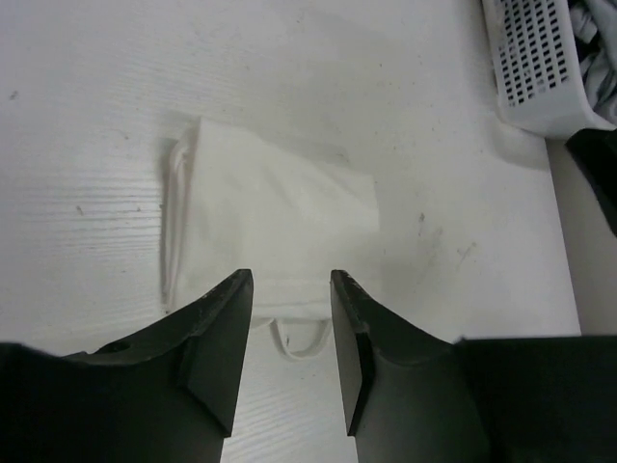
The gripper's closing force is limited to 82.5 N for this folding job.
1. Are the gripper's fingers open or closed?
The fingers are open, with a gap between them.
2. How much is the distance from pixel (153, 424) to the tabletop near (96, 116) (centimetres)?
20.2 cm
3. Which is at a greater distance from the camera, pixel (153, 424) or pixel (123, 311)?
pixel (123, 311)
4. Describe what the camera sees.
A pale cloth lies on a light, flat surface, with the two dark fingers of a gripper reaching in from the bottom. In the upper right corner there is part of a white basket with holes in its side and some greyish fabric inside.
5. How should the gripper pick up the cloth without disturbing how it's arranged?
Pinch it gently by an edge, lift it slowly, and support it from below if possible.
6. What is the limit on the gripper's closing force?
The closing force is limited to 82.5 N.
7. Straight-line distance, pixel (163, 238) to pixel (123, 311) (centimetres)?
4.6 cm
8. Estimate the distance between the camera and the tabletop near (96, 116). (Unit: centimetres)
21.1 cm
